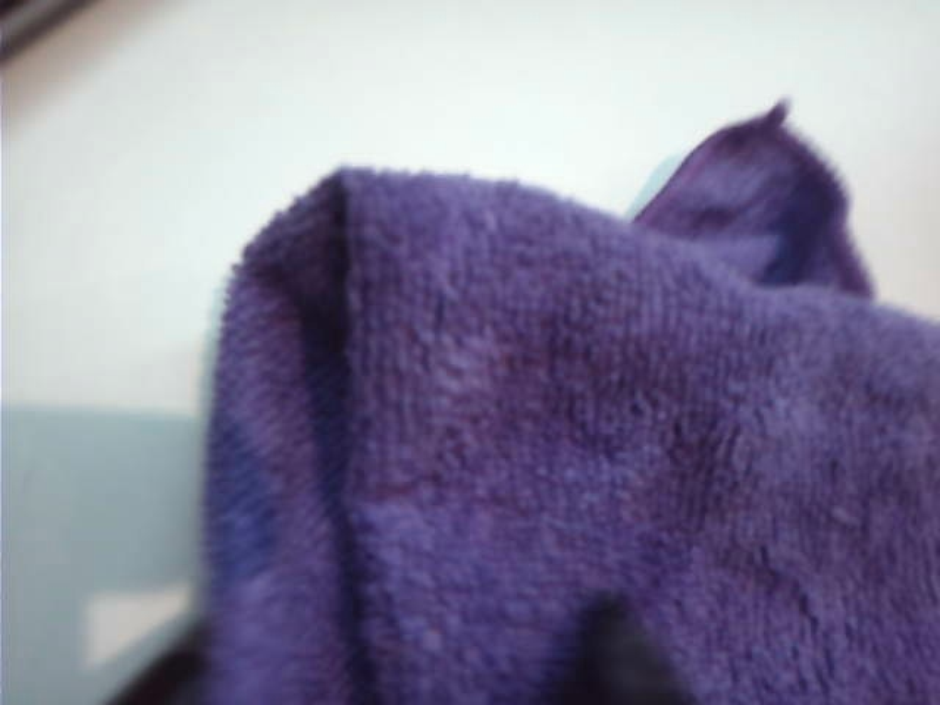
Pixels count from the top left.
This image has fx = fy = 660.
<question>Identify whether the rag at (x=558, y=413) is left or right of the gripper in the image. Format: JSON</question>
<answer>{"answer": "right"}</answer>
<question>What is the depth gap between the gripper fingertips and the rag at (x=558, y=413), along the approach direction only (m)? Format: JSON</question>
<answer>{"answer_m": 0.019}</answer>
